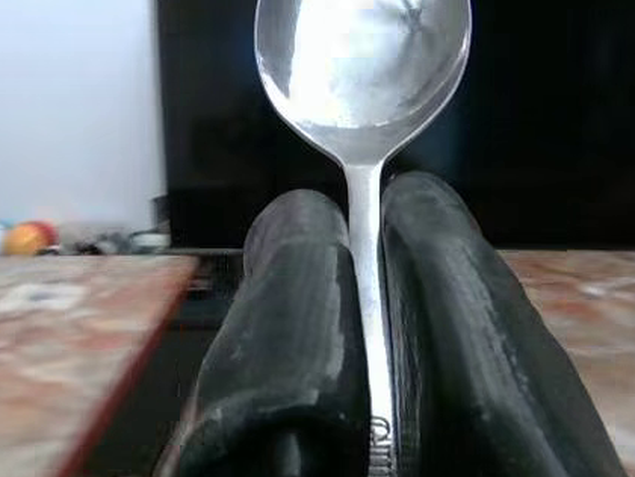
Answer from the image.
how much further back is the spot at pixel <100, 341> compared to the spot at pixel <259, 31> Roughly 0.493 m.
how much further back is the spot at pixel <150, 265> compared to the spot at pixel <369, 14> Roughly 0.802 m.
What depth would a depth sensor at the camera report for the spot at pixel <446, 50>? Roughly 0.111 m.
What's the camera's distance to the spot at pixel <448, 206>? Roughly 0.099 m.
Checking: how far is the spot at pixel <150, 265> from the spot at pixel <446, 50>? Roughly 0.855 m.
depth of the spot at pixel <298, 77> Roughly 0.111 m.
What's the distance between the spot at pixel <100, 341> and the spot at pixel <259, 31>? Roughly 0.556 m.
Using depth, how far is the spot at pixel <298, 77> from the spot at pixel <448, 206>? Roughly 0.036 m.
